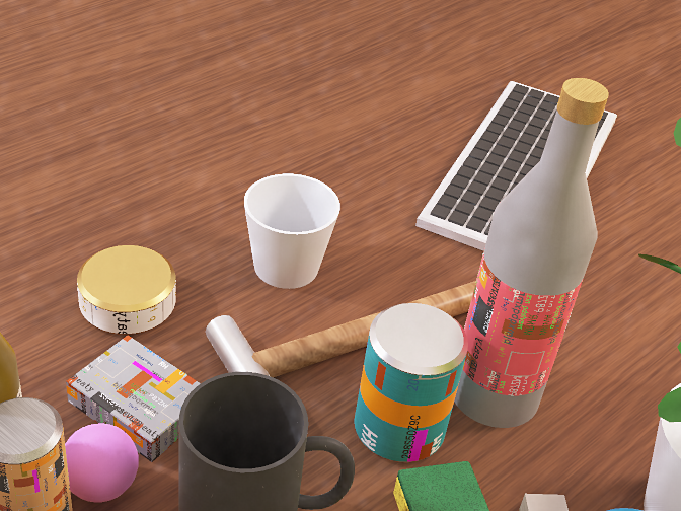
camera range to the cup at (290, 214): 98.6 centimetres
3D distance between the bottle at (532, 270) and pixel (322, 135): 45.3 centimetres
deeper object, the bottle at (532, 270) vs the can at (127, 289): the can
which nearer pixel (493, 423) or pixel (468, 225): pixel (493, 423)
pixel (414, 363) observed depth: 75.7 centimetres
pixel (32, 356) depth estimate: 86.9 centimetres
